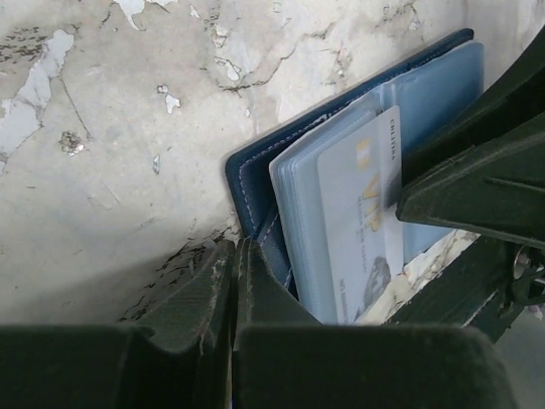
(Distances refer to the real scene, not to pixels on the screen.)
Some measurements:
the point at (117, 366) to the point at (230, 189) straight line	4.5 in
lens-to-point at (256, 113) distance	5.7 in
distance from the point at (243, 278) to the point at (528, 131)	4.9 in
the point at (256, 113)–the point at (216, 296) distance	2.8 in
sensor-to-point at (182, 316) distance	3.2 in
